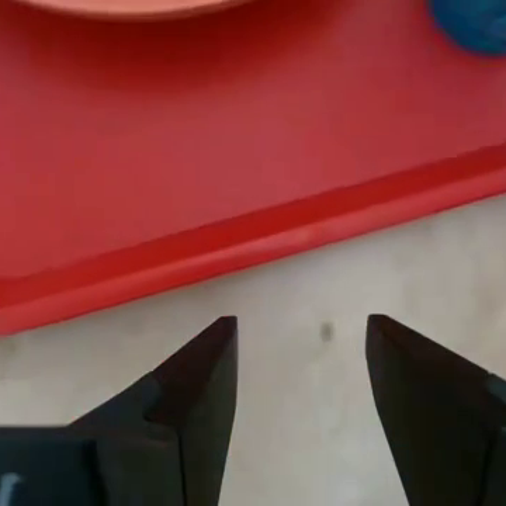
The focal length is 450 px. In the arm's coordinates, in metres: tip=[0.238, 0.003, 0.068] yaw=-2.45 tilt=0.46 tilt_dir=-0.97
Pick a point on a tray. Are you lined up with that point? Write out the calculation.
Tray: pixel (228, 169)
Going straight down, the gripper lands at: (275, 318)
Offset right in the picture ~ -0.019 m
Offset up in the picture ~ 0.060 m
Picture right, in the arm's axes = (cos(yaw), sin(yaw)) = (cos(-2.45), sin(-2.45)) = (-0.770, -0.638)
Picture up, in the arm's axes = (-sin(yaw), cos(yaw)) = (0.638, -0.770)
Move = offset right * picture right + offset up * picture up = -0.019 * (-0.770, -0.638) + 0.060 * (0.638, -0.770) = (0.053, -0.034) m
Target = tip + move = (0.238, 0.003) + (0.053, -0.034) = (0.291, -0.031) m
Length of the move = sqrt(0.053**2 + (-0.034)**2) = 0.063 m
Lined up (within 0.02 m)? 0.063 >= 0.02, so no
